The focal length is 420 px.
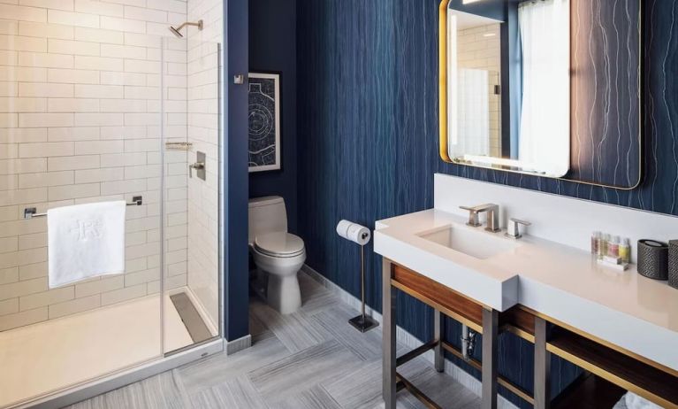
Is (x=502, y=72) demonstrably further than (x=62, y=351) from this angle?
No

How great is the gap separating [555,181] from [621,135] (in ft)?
0.95

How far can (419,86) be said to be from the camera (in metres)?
2.30

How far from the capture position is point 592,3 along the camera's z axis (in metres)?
1.51

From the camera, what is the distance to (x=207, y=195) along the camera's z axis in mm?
2574

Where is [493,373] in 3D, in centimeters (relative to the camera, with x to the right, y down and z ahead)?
(53, 58, 144)

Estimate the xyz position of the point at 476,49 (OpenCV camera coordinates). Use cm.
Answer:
(65, -73, 196)

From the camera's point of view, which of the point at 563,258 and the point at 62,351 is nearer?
the point at 563,258

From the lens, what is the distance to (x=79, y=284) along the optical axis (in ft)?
8.00

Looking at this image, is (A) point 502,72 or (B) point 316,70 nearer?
(A) point 502,72

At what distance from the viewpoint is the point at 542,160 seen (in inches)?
67.8

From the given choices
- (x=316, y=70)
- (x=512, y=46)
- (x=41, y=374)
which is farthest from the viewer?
(x=316, y=70)

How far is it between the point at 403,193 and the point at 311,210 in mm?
1222

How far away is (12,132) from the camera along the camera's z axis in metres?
2.14

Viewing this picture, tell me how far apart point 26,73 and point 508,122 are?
2.44m

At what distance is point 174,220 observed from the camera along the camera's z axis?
2523 mm

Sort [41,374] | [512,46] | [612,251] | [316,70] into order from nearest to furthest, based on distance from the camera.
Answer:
1. [612,251]
2. [512,46]
3. [41,374]
4. [316,70]

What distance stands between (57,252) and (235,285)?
3.09 feet

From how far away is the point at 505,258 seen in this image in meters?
1.50

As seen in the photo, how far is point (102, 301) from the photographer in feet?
8.59

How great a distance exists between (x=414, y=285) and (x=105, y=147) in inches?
78.6

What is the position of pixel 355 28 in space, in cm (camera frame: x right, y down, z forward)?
(11, -118, 281)

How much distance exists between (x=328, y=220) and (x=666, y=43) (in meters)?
2.37
